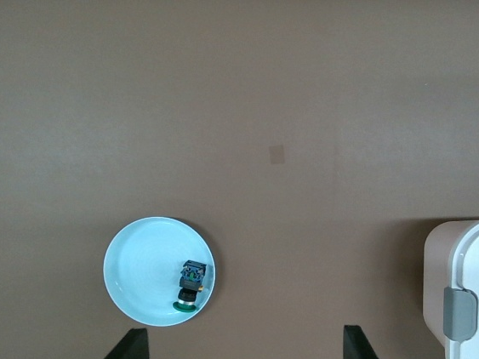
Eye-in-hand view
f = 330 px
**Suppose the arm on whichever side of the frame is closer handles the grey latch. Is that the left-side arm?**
no

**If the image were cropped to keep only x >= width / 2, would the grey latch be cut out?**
no

